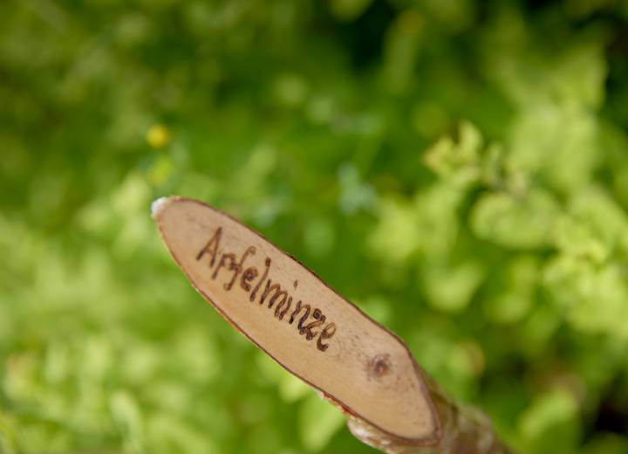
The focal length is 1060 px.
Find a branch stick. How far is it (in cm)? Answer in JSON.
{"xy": [317, 333], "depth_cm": 26.0}
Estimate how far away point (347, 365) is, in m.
0.26
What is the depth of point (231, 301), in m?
0.26
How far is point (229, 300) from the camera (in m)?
0.26
